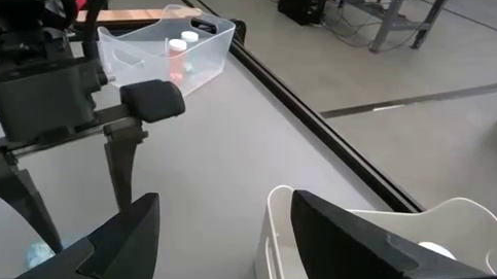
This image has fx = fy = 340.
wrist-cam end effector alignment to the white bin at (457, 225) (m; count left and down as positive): -0.21, +0.11
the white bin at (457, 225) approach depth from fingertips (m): 0.15
